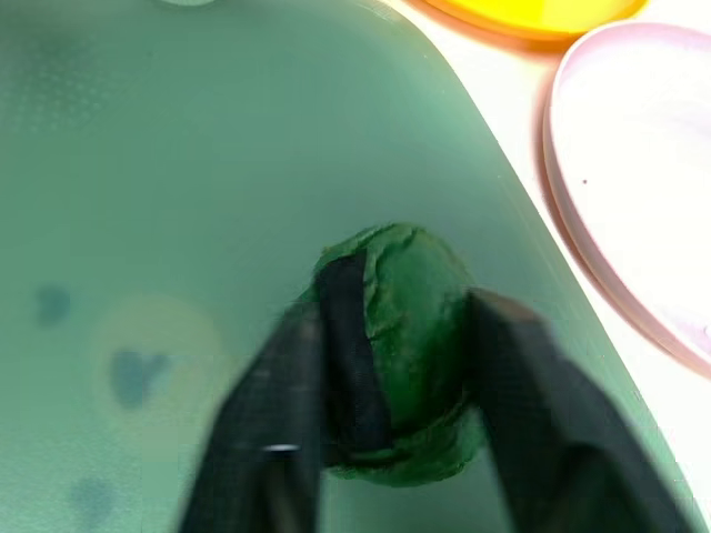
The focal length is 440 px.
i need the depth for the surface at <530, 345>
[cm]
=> It's 7.0 centimetres away.
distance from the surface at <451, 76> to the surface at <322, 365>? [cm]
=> About 17.1 centimetres apart.
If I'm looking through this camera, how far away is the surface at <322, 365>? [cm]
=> Around 7.7 centimetres.
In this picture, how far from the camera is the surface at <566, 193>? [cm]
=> That's 17.9 centimetres.
